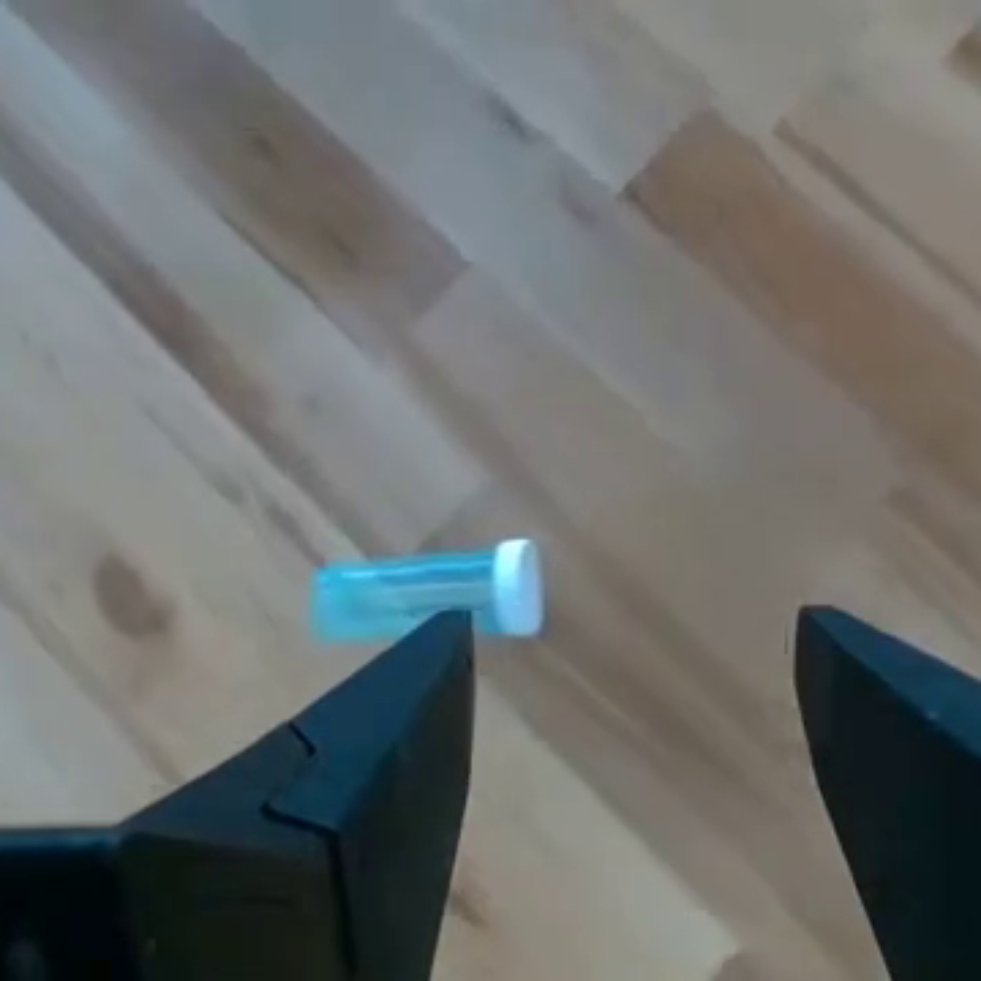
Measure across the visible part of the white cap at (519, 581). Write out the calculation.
Physical size ≈ 2.6 cm
Endpoints: (519, 540), (519, 636)
Size in pixels = 636 − 540 = 96 px
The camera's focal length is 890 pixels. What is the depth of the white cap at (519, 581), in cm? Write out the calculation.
Distance from the camera = focal length × physical size ÷ size in pixels = 890 × 2.6 ÷ 96 = 24.1 cm
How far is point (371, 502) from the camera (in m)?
0.269
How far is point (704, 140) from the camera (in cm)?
26.3
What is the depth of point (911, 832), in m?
0.078
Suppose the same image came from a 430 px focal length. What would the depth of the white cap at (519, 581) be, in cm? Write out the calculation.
Distance from the camera = focal length × physical size ÷ size in pixels = 430 × 2.6 ÷ 96 = 11.6 cm
